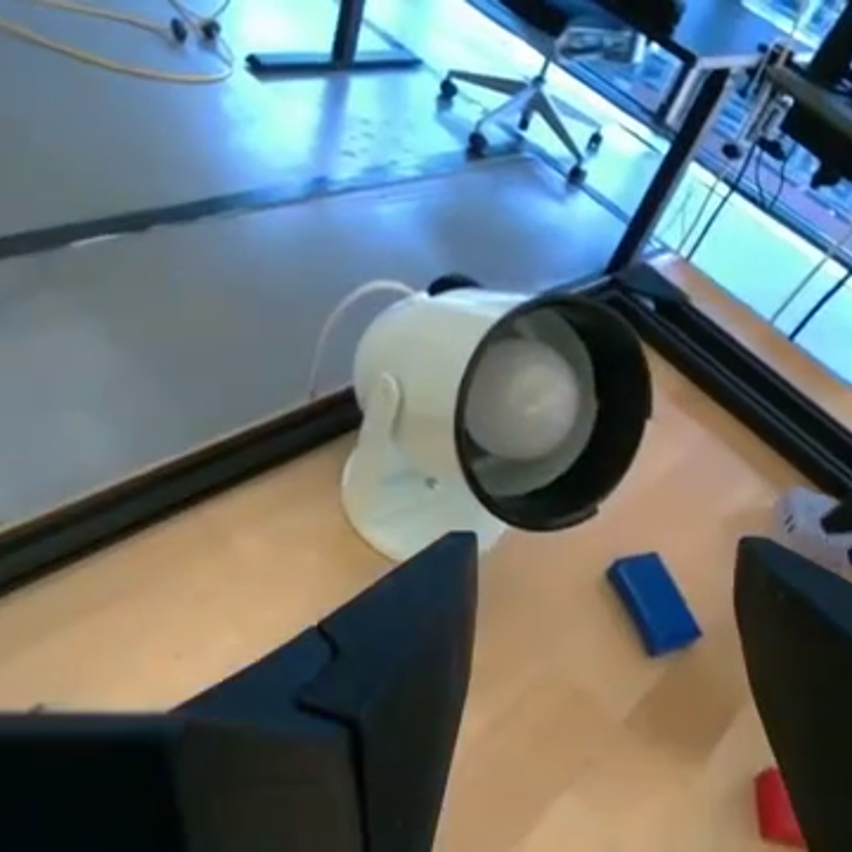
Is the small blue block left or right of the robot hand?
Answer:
right
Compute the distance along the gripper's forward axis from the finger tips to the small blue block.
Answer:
32.0 centimetres
